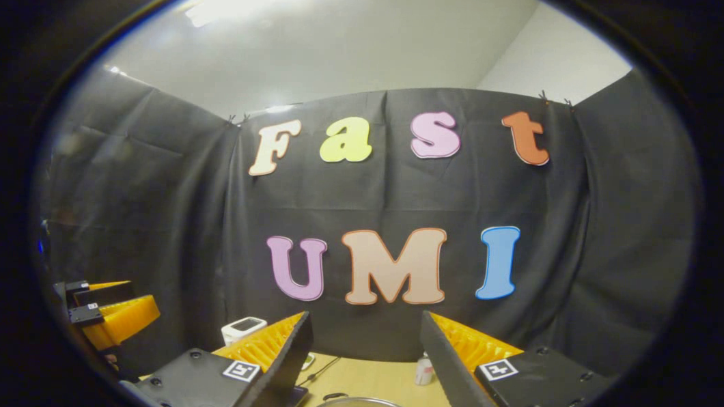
Between the table at (368, 375) and point (406, 349), what's closest to the camera?
Answer:
the table at (368, 375)
For the log: distance between point (274, 293) and the table at (368, 375)?
Answer:
56.2 cm
I wonder if point (266, 95) is further away from the camera than point (197, 162).
Answer:
yes
What is the true 3D distance from point (266, 95) to point (419, 145)?
Answer:
242.6 cm
How far away does point (274, 293) sit from the point where this was shot?
Answer:
83.3 cm
Need depth of point (419, 145) from the camera.
Answer:
81.6 cm
Report the depth value at point (489, 185).
Answer:
70.9 cm
What's the distance from my viewpoint to point (518, 152)?
Answer:
69.3 cm
